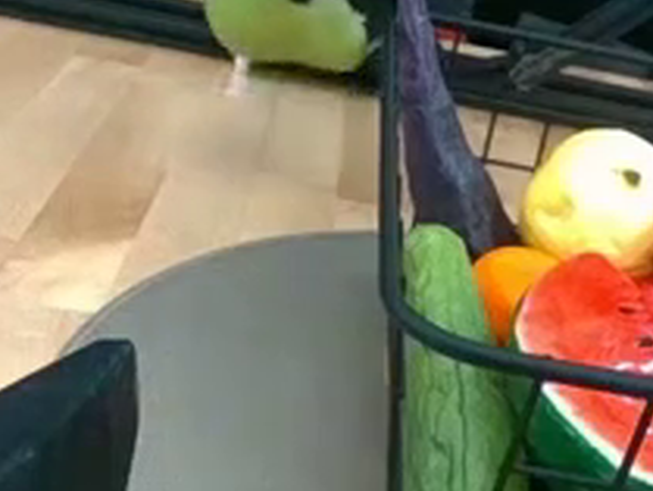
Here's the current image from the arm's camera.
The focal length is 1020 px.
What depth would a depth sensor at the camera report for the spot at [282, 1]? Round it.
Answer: 56 centimetres.
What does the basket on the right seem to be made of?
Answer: It seems to be made of dark coated metal wire.
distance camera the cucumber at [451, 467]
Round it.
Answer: 31 centimetres.
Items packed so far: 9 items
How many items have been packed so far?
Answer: So far, 9 items have been packed.
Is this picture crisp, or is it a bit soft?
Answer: The picture is a bit soft and blurry, with little fine detail.
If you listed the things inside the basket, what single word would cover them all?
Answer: Produce
